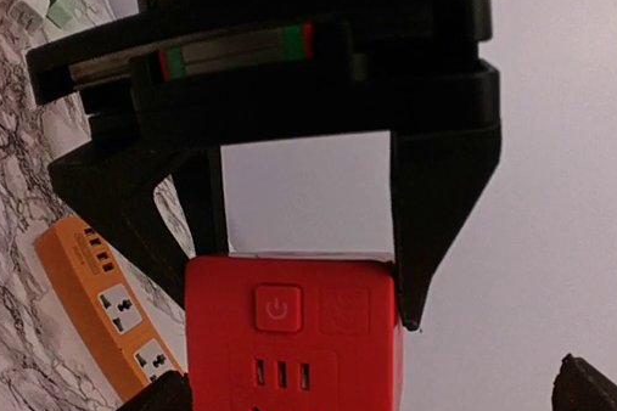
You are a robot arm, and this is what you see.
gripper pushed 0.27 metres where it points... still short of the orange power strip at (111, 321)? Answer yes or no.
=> no
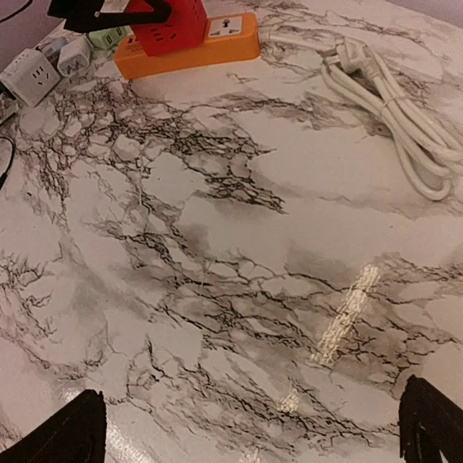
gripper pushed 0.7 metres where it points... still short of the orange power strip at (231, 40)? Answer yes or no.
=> no
